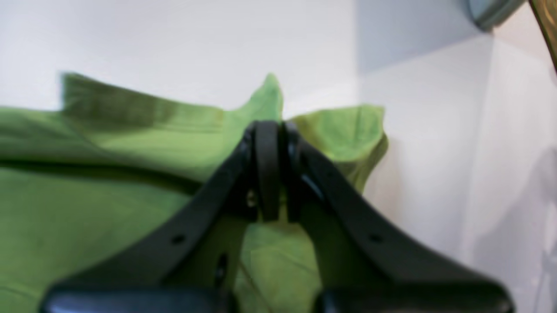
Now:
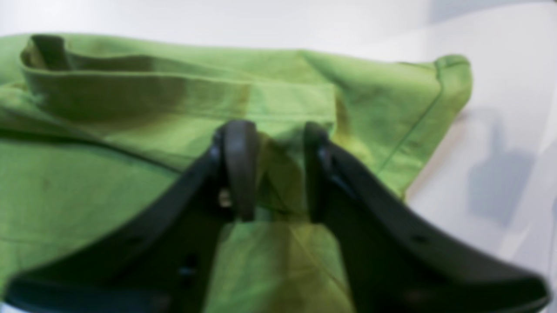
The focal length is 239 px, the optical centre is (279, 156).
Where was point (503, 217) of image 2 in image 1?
[455, 220]
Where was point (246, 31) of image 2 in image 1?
[219, 86]
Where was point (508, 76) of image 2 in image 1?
[430, 106]
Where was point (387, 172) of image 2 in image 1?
hidden
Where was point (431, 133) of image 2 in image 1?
[366, 145]
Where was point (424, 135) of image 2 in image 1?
[360, 147]
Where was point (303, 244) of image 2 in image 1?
[270, 247]
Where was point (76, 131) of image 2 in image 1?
[80, 161]
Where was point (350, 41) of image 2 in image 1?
[300, 88]
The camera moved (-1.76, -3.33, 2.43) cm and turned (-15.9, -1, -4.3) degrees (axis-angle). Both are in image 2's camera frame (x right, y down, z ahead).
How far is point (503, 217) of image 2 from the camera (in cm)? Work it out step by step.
Same point in image 1: (455, 220)
Lens distortion: small
Without the rotation = (455, 220) rotated by (15.9, 1, 4.3) degrees = (451, 165)
Shift in x = 451 − 503 = -52 px
Pixels from centre = 451 − 279 = 172 px
Depth = (focal length × move right − pixels from centre × move ahead) / shift = (239 × (-1.76) − 172 × 2.43) / (-52) = (-420.64 − 417.96) / (-52) = -838.6 / (-52) = 16.1 cm
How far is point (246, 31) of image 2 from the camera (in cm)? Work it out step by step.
Same point in image 1: (219, 86)
Lens distortion: small
Without the rotation = (219, 86) rotated by (15.9, 1, 4.3) degrees = (224, 1)
Shift in y = 1 − 31 = -30 px
Pixels from centre = 1 − 156 = -155 px
Depth = (focal length × move down − pixels from centre × move ahead) / shift = (239 × (-3.33) − (-155) × 2.43) / (-30) = (-795.87 − (-376.65)) / (-30) = -419.22 / (-30) = 14.0 cm
